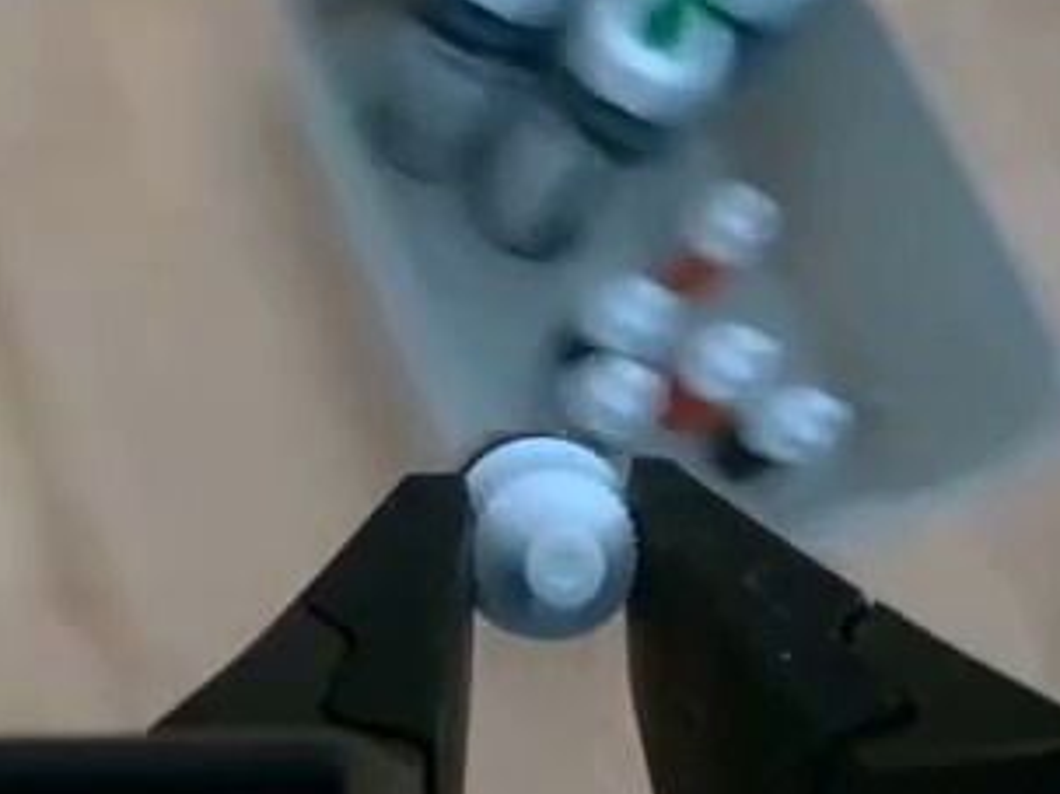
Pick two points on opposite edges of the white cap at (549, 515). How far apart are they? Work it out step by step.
Real size ≈ 1.7 cm
Endpoints: (543, 439), (560, 638)
Apparent size = √((560 − 543)² + (638 − 439)²) = 200 px
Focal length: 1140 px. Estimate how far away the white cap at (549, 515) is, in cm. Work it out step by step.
Distance from the camera = focal length × real size / apparent size = 1140 × 1.7 / 200 = 9.7 cm
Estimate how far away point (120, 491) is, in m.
0.28
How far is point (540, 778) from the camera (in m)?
0.28
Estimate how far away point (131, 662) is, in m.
0.27
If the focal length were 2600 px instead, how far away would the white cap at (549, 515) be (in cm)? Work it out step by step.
Distance from the camera = focal length × real size / apparent size = 2600 × 1.7 / 200 = 22.1 cm
